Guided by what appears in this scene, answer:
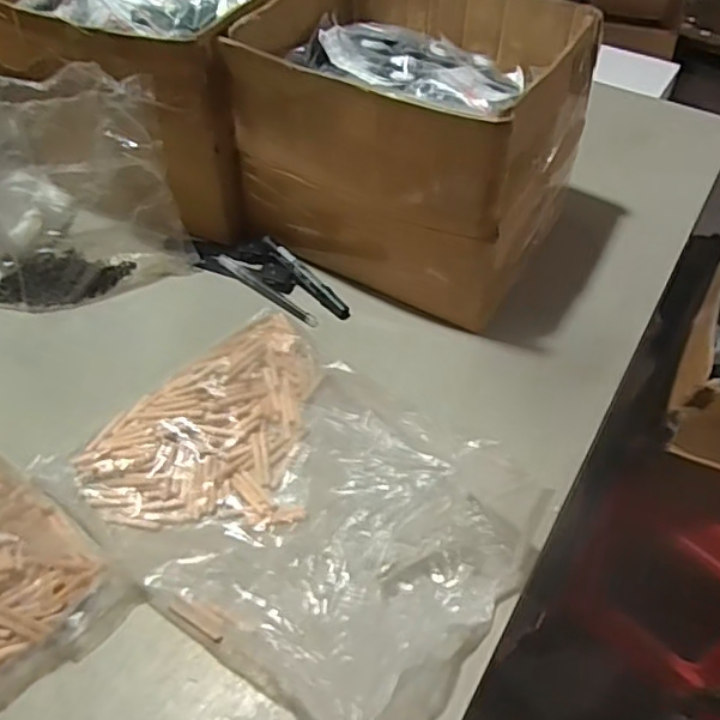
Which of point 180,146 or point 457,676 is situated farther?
point 180,146

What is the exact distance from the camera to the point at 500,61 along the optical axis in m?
0.775

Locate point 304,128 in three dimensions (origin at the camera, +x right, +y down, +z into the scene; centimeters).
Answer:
(-5.1, -21.6, 63.9)

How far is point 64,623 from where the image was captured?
0.524 metres

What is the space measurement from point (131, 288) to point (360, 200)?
0.869ft

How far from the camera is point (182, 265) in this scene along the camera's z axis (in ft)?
2.502

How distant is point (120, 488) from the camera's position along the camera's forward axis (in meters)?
0.574

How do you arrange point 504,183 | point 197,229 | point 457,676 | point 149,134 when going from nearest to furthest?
point 457,676, point 504,183, point 149,134, point 197,229

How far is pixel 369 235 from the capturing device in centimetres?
71.3

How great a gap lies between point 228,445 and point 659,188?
2.109ft

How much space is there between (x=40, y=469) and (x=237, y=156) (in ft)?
1.183

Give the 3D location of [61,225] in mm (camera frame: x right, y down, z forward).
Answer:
(-332, -151, 770)

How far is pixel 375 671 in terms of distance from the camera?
0.461m

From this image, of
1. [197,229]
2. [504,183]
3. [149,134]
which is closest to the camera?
[504,183]

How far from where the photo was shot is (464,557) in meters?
0.560

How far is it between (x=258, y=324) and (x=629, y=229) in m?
0.462

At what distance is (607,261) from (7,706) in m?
0.704

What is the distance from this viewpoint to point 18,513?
551 mm

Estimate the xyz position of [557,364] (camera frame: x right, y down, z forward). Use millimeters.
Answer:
(199, 4, 703)

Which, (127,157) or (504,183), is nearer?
(504,183)

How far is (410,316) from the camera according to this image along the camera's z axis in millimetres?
736

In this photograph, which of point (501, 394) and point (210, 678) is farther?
point (501, 394)

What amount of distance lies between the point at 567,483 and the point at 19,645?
0.448 m
